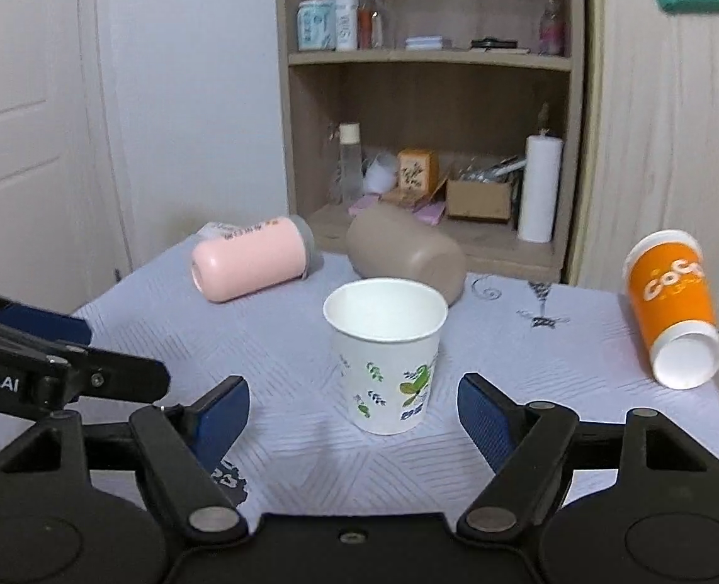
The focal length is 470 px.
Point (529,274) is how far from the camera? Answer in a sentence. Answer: From the lens, point (529,274) is about 71.0cm away.
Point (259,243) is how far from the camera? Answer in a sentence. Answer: From the lens, point (259,243) is about 43.0cm away.
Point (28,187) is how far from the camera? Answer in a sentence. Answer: From the lens, point (28,187) is about 108.0cm away.
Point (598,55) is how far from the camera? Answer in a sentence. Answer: From the lens, point (598,55) is about 50.3cm away.
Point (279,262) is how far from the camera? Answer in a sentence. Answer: From the lens, point (279,262) is about 44.2cm away.
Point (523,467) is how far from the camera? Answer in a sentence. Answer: From the lens, point (523,467) is about 7.1cm away.
